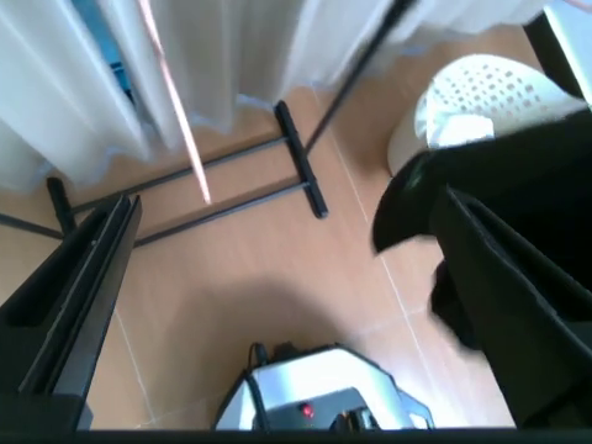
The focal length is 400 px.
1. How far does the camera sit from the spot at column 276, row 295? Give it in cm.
126.4cm
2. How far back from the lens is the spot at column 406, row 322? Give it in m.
1.318m
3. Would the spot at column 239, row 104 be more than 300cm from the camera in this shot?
Nope
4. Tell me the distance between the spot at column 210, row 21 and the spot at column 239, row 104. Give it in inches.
22.9in
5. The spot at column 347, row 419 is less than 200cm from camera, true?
Yep
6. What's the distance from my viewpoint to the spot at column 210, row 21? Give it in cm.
76.3cm
